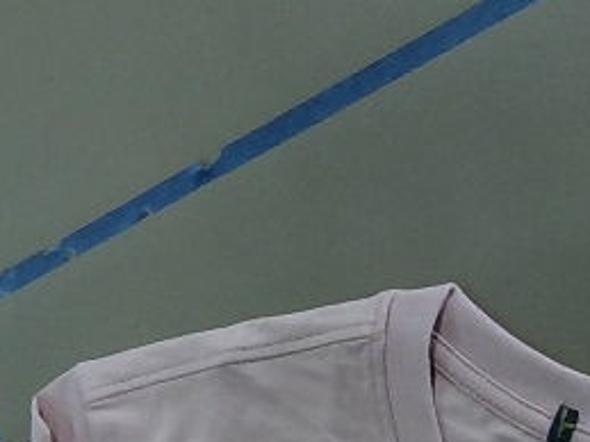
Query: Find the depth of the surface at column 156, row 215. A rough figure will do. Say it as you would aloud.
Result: forty-one centimetres
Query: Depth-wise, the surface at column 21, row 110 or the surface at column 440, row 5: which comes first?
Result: the surface at column 440, row 5
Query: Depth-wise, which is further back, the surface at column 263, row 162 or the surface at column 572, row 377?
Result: the surface at column 263, row 162
